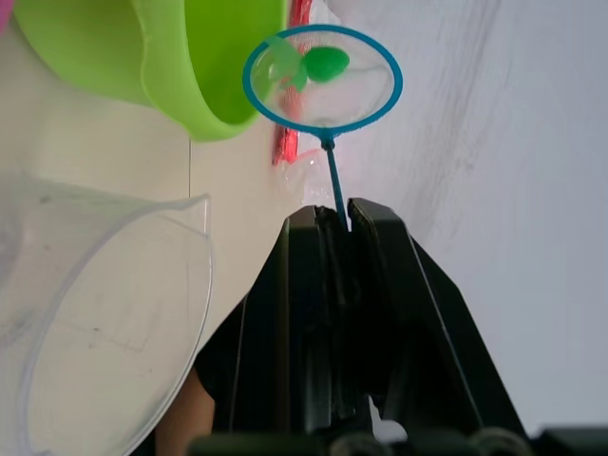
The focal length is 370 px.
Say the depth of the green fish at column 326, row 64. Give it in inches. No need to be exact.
7
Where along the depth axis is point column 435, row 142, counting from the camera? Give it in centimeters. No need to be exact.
71
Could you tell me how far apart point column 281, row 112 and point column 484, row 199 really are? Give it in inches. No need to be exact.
25
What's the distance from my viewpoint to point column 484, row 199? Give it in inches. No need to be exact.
27
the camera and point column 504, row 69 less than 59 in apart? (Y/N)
Y.
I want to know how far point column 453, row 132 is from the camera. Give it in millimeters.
693
